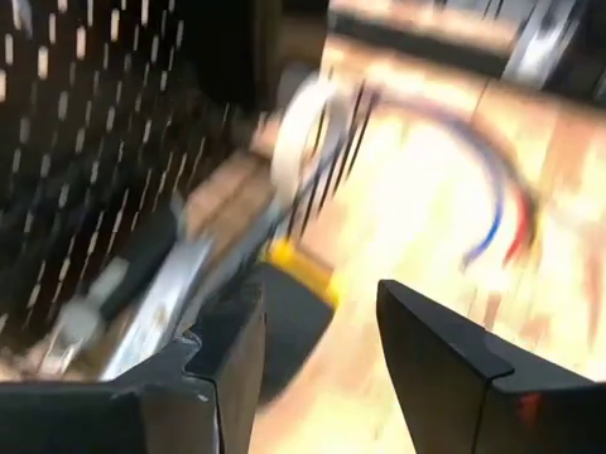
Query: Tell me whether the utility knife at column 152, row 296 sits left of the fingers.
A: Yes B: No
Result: A
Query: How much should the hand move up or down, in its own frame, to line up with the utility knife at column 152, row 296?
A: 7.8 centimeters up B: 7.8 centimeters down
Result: B
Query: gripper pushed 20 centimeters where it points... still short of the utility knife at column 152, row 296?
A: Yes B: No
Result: B
